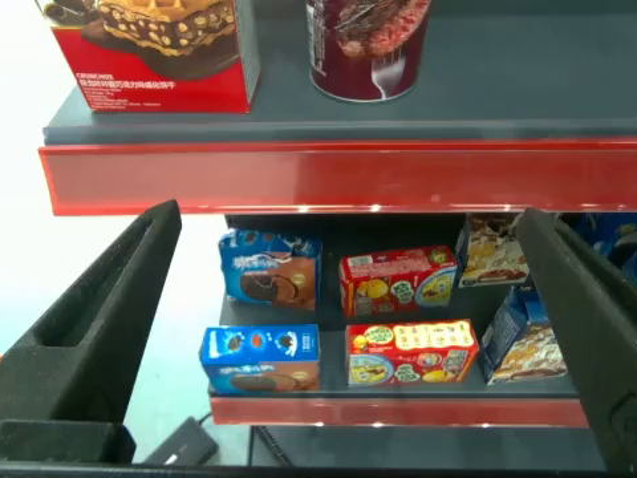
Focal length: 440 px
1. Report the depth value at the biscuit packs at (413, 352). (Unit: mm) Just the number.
473
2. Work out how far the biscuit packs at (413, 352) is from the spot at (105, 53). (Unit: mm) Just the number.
395
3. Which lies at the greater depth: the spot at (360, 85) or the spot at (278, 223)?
spot at (278, 223)
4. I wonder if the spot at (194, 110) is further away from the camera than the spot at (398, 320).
No
